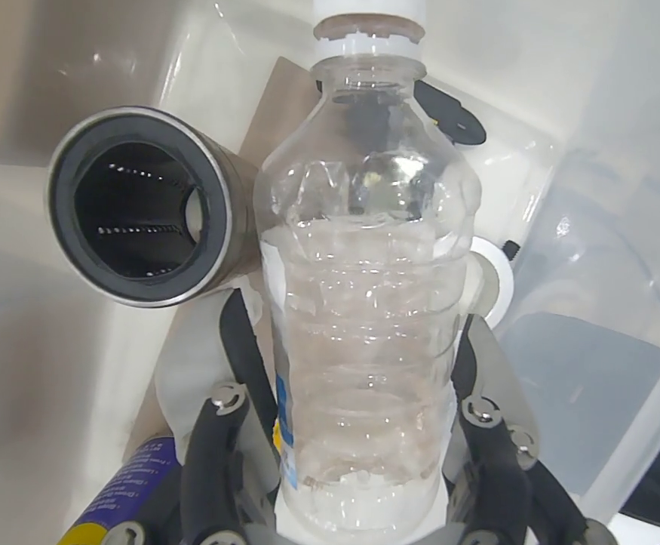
Q1. How far is point column 394, row 238 from me, looking through this camera?
(A) 4.1 cm
(B) 16.2 cm
(C) 8.2 cm
A1. (C) 8.2 cm

Q2. Distance of point column 122, row 507 from the lens?
(A) 9.6 cm
(B) 13.5 cm
A2. (B) 13.5 cm

Q3. How far back from the lens is the steel cylindrical bushing at column 142, row 204?
(A) 11.8 cm
(B) 5.9 cm
(C) 2.9 cm
A3. (A) 11.8 cm

Q4. From where the camera stands, is point column 290, row 250 or point column 535, row 113 closer?
(A) point column 290, row 250
(B) point column 535, row 113
A4. (A) point column 290, row 250

